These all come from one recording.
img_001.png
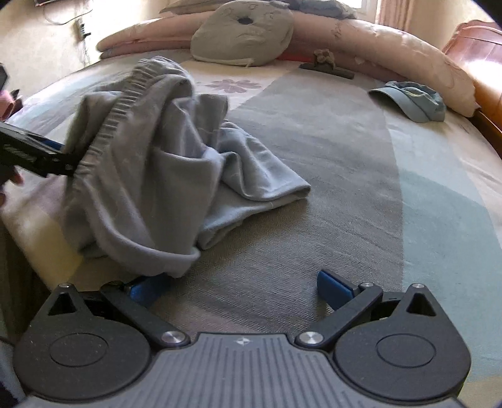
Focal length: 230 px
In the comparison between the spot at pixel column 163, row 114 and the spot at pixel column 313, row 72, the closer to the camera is the spot at pixel column 163, row 114.
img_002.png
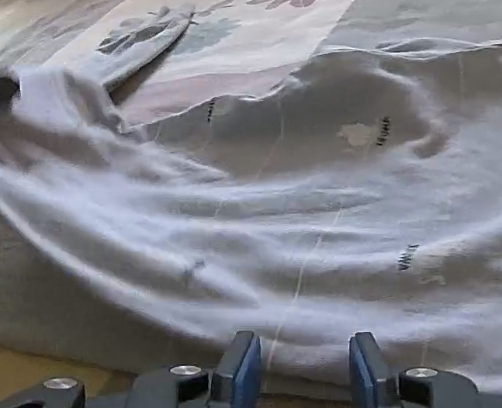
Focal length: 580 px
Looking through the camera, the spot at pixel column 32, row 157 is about 0.27 m away.
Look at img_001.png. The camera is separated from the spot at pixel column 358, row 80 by 0.53 m.
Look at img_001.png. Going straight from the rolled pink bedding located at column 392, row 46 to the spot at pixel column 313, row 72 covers 0.34 m.
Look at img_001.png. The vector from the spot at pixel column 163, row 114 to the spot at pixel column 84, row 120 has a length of 0.07 m.
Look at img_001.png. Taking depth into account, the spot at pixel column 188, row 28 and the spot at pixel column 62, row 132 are 0.77 m apart.
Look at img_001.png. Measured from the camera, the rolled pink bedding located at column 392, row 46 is 0.50 m away.
